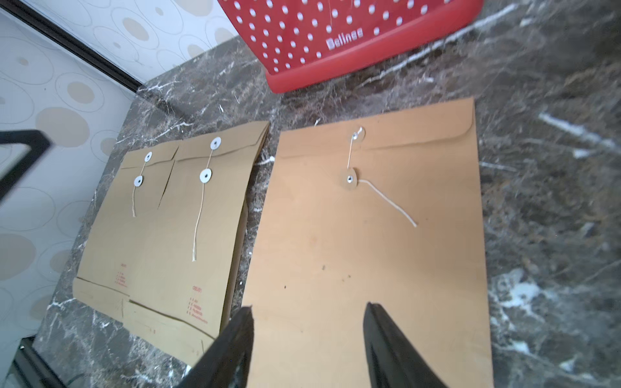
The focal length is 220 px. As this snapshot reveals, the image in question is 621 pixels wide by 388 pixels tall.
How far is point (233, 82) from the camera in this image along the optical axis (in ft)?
1.461

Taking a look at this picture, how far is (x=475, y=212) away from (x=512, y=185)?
36 mm

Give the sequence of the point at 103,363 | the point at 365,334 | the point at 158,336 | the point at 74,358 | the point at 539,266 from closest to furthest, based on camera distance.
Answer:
the point at 365,334 < the point at 539,266 < the point at 158,336 < the point at 103,363 < the point at 74,358

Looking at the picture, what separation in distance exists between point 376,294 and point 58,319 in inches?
28.29

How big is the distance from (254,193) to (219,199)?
2.66 inches

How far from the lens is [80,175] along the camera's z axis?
64.2cm

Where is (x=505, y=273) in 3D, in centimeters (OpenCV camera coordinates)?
(15.3, 5.9, 16.9)

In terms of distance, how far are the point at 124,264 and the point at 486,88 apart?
2.046 feet

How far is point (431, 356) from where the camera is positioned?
173mm

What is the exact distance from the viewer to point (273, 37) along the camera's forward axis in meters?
0.264

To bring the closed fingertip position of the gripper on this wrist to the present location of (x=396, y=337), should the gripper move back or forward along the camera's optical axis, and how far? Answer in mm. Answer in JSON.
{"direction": "back", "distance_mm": 22}

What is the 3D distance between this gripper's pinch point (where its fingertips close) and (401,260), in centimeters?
13.8

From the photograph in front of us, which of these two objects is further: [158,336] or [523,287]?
[158,336]

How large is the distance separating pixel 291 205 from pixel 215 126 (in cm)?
25.9

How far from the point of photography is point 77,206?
635 millimetres

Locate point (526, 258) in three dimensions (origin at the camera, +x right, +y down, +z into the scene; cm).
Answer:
(16.6, 4.7, 16.6)

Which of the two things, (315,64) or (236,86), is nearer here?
(315,64)

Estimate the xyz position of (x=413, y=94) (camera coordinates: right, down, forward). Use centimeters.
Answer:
(12.1, -10.6, 25.1)

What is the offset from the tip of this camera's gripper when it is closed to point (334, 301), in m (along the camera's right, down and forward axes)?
(0.025, 0.053, 0.125)

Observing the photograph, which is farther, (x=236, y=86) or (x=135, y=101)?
(x=135, y=101)

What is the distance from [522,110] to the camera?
0.645 ft

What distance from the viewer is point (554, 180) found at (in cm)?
17.2

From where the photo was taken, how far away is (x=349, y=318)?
0.210m

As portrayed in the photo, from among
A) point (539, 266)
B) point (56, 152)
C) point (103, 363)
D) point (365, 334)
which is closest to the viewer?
point (365, 334)

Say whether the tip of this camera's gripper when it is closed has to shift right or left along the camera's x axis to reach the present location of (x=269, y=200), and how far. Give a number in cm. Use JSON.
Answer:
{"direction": "left", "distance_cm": 5.6}

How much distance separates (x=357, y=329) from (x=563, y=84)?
27.2 centimetres

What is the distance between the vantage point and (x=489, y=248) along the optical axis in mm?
178
